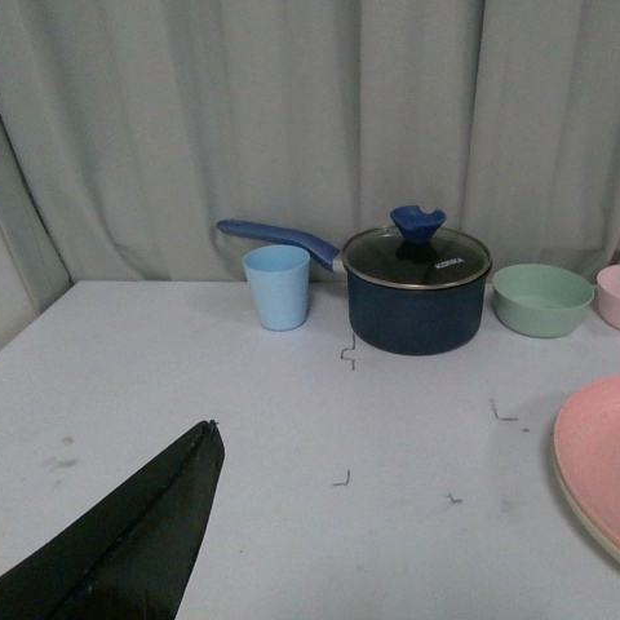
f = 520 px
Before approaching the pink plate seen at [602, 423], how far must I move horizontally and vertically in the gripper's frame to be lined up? Shift 192 millimeters right and 237 millimeters down.
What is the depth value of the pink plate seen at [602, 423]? 452 millimeters.
